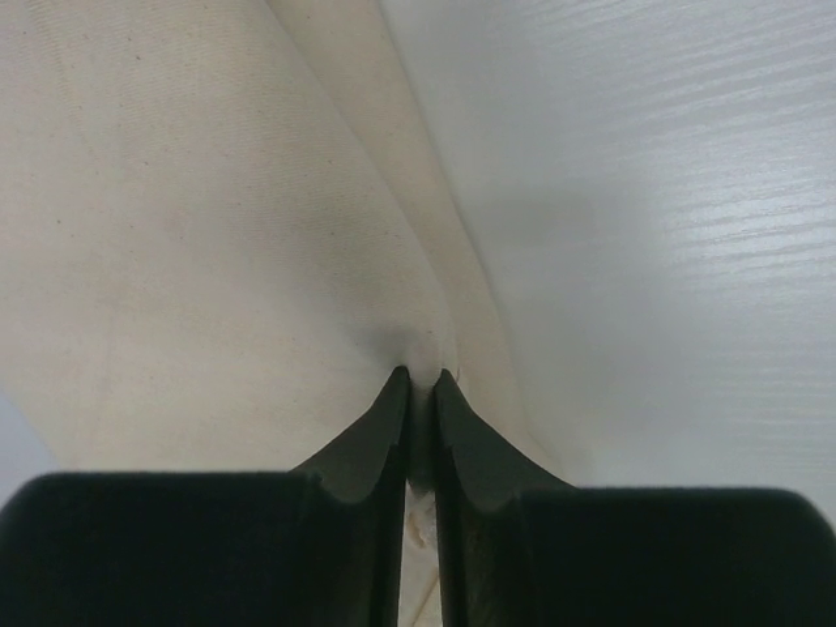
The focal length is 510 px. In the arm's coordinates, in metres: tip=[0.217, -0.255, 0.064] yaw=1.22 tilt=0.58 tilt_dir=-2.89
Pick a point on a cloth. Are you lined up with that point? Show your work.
Cloth: at (233, 241)
Going straight down, the gripper lands at: (456, 342)
Error right in the image ≈ -0.077 m
Error up in the image ≈ 0.031 m
Image right, in the arm's axes = (cos(yaw), sin(yaw)) = (cos(1.22), sin(1.22)) = (0.344, 0.939)
Image up, in the arm's axes = (-sin(yaw), cos(yaw)) = (-0.939, 0.344)
Move = error right × image right + error up × image up = -0.077 × (0.344, 0.939) + 0.031 × (-0.939, 0.344) = (-0.056, -0.062) m
Target = tip + move = (0.217, -0.255) + (-0.056, -0.062) = (0.161, -0.317) m
Length of the move = √((-0.056)² + (-0.062)²) = 0.084 m
Lined up (within 0.02 m)? 0.084 ≥ 0.02, so no
